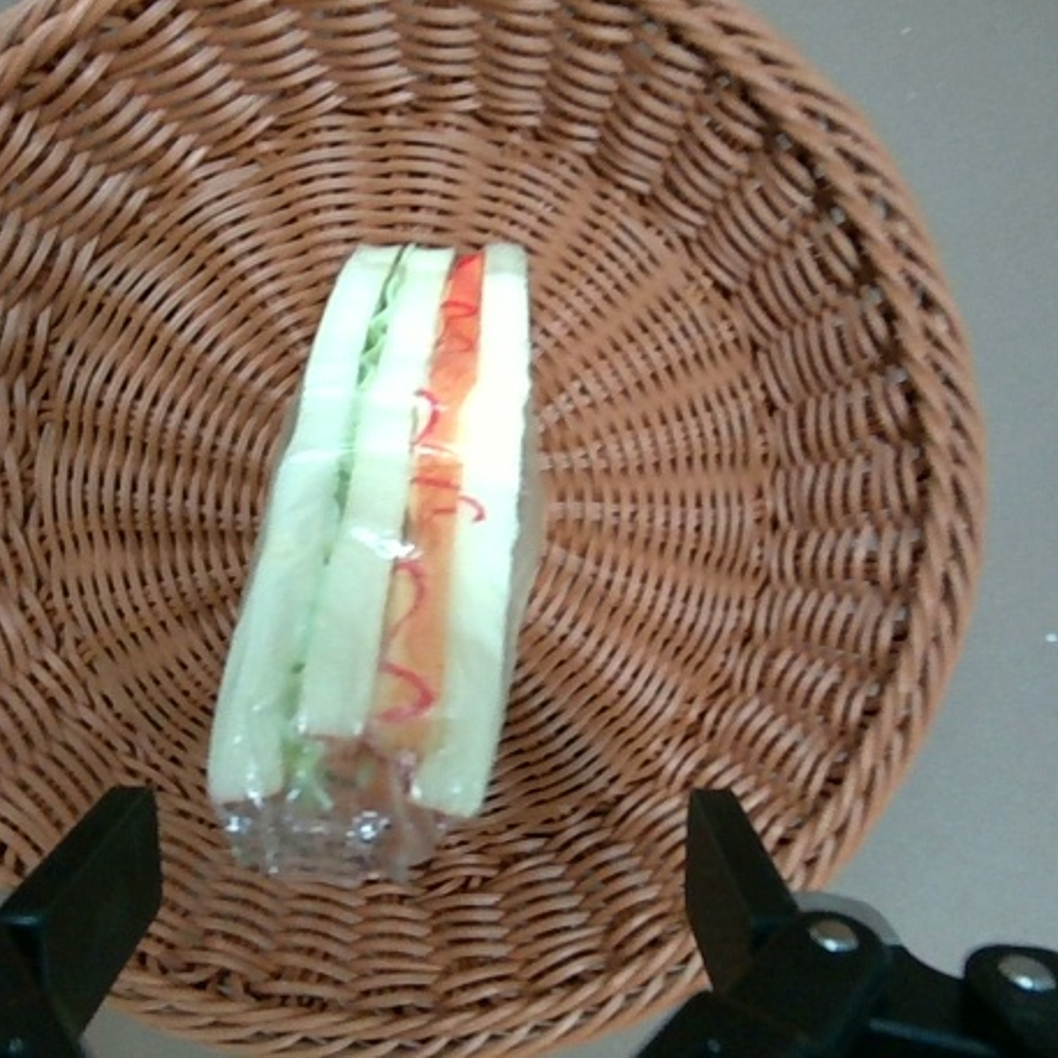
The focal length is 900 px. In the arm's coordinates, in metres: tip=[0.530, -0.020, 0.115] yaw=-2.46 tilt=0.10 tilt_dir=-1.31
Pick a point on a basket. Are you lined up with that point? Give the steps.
Basket: pixel (86, 253)
Going straight down, the gripper lands at: (430, 801)
Gap right in the image: about -0.096 m
Gap up in the image: about 0.119 m
Image right, in the arm's axes = (cos(yaw), sin(yaw)) = (cos(-2.46), sin(-2.46)) = (-0.777, -0.630)
Image up, in the arm's axes = (-sin(yaw), cos(yaw)) = (0.630, -0.777)
Move = gap right * image right + gap up * image up = -0.096 * (-0.777, -0.630) + 0.119 * (0.630, -0.777) = (0.150, -0.032) m
New position = tip + move = (0.530, -0.020) + (0.150, -0.032) = (0.680, -0.052) m
Length of the move = sqrt(0.150^2 + (-0.032)^2) = 0.153 m
Lined up (within 0.02 m)? 0.153 >= 0.02, so no
